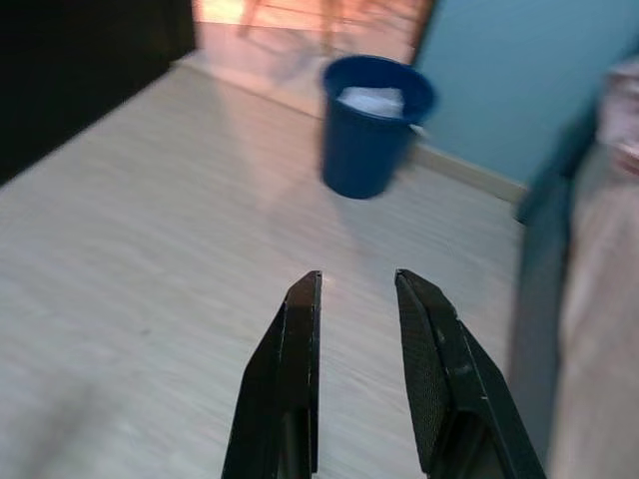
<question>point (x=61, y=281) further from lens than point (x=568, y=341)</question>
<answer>Yes.</answer>
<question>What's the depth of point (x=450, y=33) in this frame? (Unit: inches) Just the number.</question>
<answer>38.0</answer>
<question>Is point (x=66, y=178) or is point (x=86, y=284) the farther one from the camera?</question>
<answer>point (x=66, y=178)</answer>
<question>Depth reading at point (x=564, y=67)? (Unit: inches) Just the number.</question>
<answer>35.9</answer>
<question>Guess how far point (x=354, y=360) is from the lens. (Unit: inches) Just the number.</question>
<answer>31.9</answer>
